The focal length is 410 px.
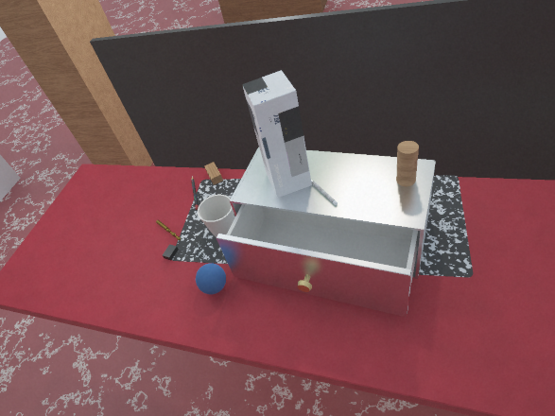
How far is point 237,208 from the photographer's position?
888 millimetres

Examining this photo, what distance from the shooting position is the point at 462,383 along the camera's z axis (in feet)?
2.318

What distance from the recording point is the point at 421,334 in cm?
77.1

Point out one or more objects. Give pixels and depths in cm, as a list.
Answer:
- box (279,131): 72.8 cm
- cylinder (407,163): 75.7 cm
- cup (215,212): 101.6 cm
- ball (211,278): 85.5 cm

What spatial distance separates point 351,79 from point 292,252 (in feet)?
2.265

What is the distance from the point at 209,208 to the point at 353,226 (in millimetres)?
343

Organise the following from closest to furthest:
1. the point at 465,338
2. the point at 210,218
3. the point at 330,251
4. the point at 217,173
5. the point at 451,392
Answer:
the point at 451,392
the point at 465,338
the point at 330,251
the point at 210,218
the point at 217,173

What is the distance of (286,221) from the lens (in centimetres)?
99.0

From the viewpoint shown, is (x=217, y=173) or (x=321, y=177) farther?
(x=217, y=173)

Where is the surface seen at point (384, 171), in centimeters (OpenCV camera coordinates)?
(20.9, -7.2, 83.6)

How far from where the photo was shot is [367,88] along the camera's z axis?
4.082ft

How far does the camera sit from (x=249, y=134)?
149.1 centimetres

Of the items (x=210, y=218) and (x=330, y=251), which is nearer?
(x=330, y=251)

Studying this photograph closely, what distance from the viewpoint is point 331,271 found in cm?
75.7

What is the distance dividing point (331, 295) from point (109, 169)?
84.1 centimetres

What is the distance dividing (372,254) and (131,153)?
6.134 feet

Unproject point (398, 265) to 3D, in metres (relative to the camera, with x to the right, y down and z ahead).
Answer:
(0.243, 0.116, 0.862)

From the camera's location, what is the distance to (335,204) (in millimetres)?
796
